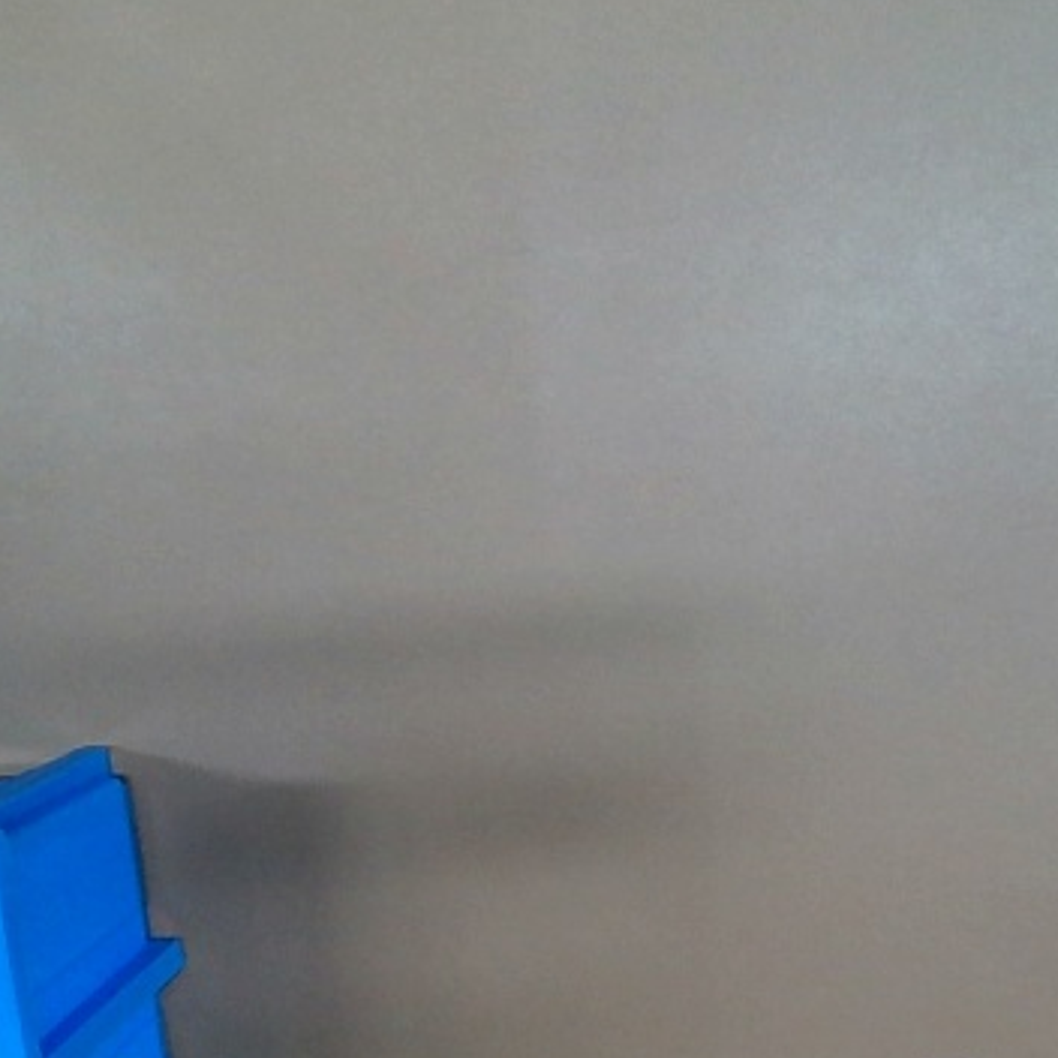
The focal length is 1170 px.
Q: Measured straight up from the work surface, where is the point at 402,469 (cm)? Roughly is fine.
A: 0 centimetres
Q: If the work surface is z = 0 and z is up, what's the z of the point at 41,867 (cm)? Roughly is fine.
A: 10 centimetres
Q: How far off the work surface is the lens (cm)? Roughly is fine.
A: 60 centimetres
